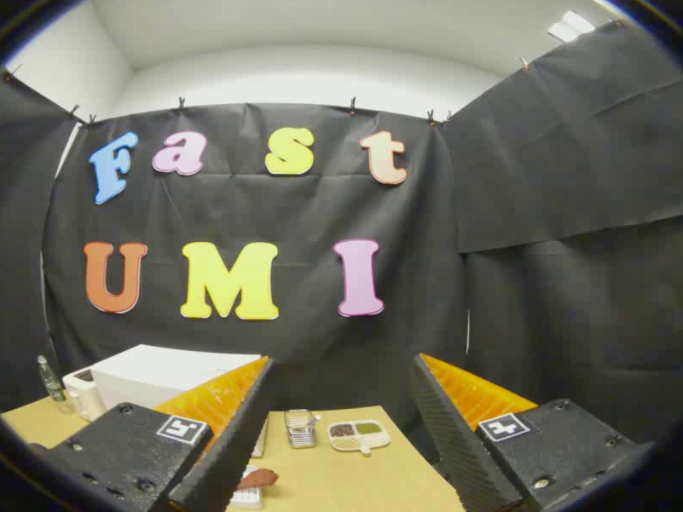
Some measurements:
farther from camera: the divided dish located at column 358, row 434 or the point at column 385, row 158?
point at column 385, row 158

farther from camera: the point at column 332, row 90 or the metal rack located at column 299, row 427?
point at column 332, row 90

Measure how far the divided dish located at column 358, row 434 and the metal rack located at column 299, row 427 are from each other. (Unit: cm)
17.3

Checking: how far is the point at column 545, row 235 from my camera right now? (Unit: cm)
67.3

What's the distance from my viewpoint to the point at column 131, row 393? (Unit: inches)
17.1

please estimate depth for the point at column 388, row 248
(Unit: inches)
38.7

